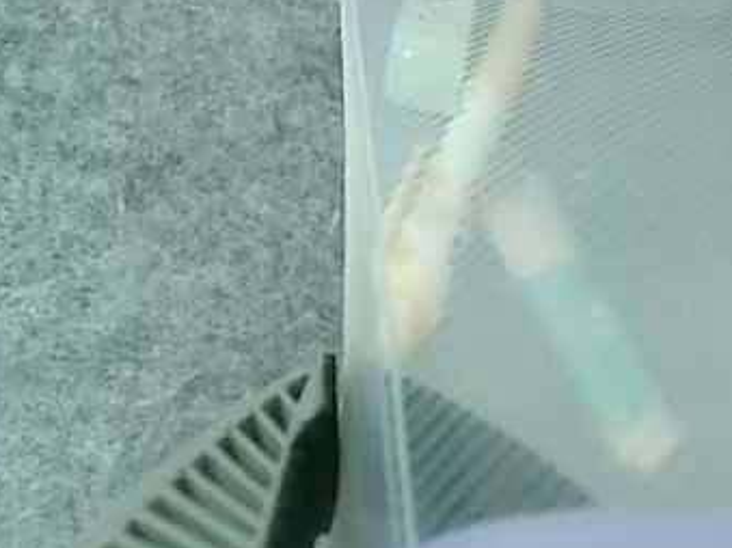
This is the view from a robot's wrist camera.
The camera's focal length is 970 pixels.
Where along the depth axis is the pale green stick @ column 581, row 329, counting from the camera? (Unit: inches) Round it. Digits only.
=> 7
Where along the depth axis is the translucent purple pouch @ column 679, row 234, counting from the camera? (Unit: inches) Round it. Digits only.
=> 7
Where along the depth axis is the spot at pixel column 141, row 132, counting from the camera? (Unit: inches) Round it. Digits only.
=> 10
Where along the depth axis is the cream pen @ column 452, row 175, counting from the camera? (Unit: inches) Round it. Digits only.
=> 7
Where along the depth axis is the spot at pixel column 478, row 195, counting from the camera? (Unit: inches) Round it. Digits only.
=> 7
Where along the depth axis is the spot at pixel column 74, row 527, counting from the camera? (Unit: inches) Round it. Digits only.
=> 10
